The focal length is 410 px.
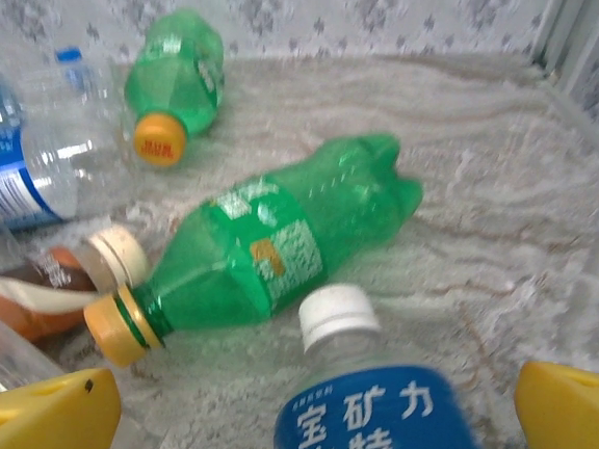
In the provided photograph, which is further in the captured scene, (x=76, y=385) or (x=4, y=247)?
(x=4, y=247)

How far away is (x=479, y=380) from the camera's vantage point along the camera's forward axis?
176mm

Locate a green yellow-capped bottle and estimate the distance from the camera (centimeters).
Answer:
(282, 247), 16.7 centimeters

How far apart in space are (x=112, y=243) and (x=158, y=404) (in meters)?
0.079

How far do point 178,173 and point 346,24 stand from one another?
25.9 centimetres

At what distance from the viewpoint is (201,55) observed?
0.961 feet

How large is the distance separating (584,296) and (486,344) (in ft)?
0.214

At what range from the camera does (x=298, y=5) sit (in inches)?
16.13

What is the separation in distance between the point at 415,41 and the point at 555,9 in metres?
0.142

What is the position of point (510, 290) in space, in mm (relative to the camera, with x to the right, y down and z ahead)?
(111, 35, 209)

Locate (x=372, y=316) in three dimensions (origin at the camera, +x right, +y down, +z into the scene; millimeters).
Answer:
(28, 36, 156)

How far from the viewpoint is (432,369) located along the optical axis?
12.5 cm

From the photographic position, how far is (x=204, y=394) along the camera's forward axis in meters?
0.177

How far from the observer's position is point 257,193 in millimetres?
177

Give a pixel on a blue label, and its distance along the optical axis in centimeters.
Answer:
(369,424), 10.7 centimeters

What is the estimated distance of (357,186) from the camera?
19.0cm

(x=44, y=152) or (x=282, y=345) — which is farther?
(x=44, y=152)

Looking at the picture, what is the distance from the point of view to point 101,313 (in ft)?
0.525

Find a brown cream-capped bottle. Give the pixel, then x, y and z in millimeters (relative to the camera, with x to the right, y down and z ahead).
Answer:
(42, 288), at (-110, 27, 176)
